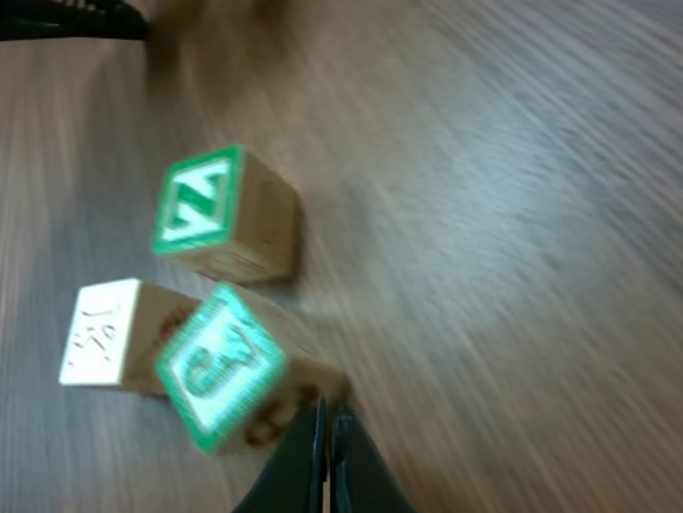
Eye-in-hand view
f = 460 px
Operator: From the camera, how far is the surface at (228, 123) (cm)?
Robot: 18.3cm
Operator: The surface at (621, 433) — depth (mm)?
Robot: 92mm
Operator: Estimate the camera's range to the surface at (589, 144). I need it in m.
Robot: 0.114m
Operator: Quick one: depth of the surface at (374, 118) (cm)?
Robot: 14.9cm
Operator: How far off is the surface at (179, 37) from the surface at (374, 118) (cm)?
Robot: 13.5cm
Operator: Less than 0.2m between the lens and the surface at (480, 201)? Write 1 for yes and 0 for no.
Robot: 1
